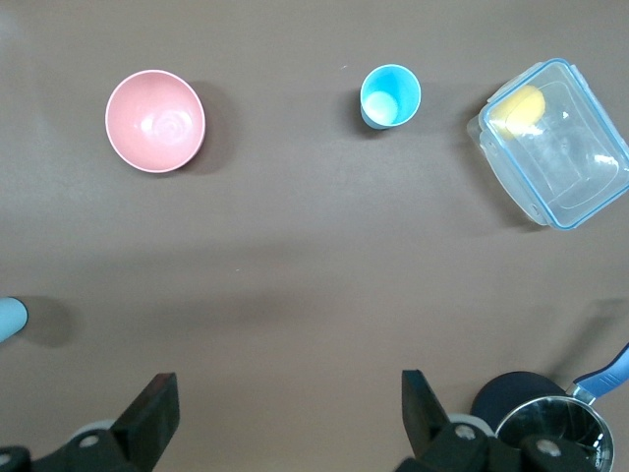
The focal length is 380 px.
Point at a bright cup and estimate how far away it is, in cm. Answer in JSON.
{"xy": [391, 88], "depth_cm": 53.4}
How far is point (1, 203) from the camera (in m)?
0.57
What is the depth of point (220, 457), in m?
0.62
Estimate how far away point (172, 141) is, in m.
0.55
